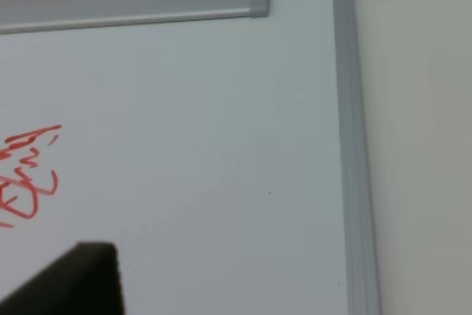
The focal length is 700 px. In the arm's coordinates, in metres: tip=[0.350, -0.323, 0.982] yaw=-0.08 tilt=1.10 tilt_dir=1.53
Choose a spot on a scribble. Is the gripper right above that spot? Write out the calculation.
Scribble: at (16, 176)
Going straight down, the gripper lands: below the image
Offset right in the image ≈ -0.248 m
Offset up in the image ≈ 0.219 m
Image right, in the arm's axes = (cos(yaw), sin(yaw)) = (cos(-0.08), sin(-0.08)) = (0.997, -0.080)
Image up, in the arm's axes = (-sin(yaw), cos(yaw)) = (0.080, 0.997)
Move = offset right × image right + offset up × image up = -0.248 × (0.997, -0.080) + 0.219 × (0.080, 0.997) = (-0.230, 0.238) m
Target = tip + move = (0.350, -0.323) + (-0.230, 0.238) = (0.120, -0.085) m
Length of the move = √((-0.230)² + 0.238²) = 0.331 m
Lined up (within 0.02 m)? 0.331 ≥ 0.02, so no
